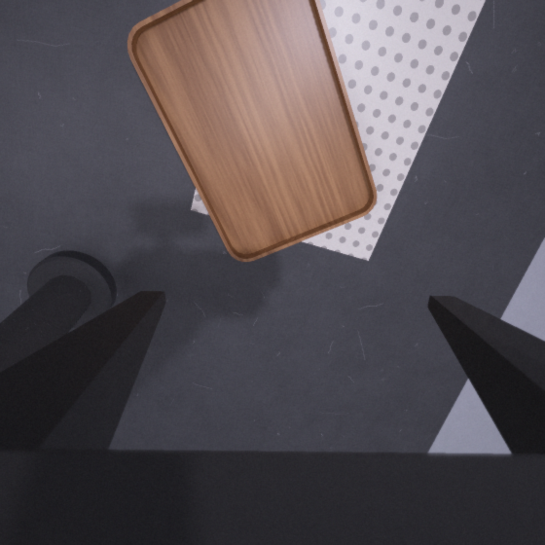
1. Compute the x-y correction (gripper frame, no approach) needed to point the gripper at the tray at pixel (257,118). Report lengths in millimetres. No need to be exact.
Left: 21 mm; up: 44 mm.
2. Gripper-to-spot at pixel (166,337) alignment offset, please. Report lengths in millimetres. No need to be exact.
Left: 138 mm; down: 207 mm.
3. alignment move for the spot at pixel (400,316) in millimetres? No need to be exact.
Right: 152 mm; down: 184 mm.
4. The spot at pixel (50,4): left or right of the hand?
Left.
